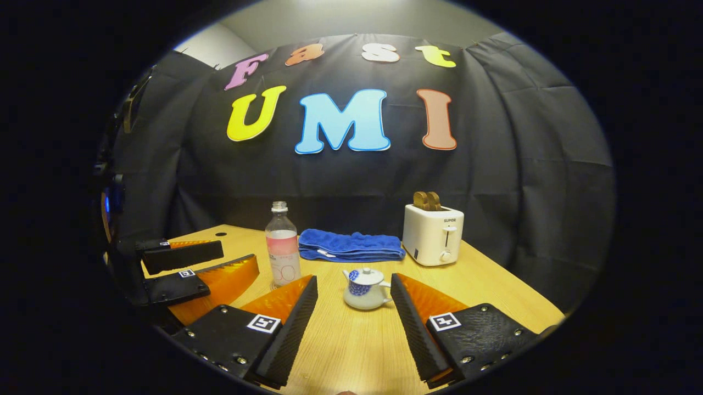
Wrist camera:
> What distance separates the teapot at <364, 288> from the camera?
25.2 cm from the camera.
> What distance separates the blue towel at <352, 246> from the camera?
50.0 cm from the camera.
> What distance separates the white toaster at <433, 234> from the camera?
39.0 cm from the camera.
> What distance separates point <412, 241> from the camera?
48.3 cm from the camera.
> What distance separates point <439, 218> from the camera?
38.3 cm from the camera.
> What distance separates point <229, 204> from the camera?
66.8 cm from the camera.
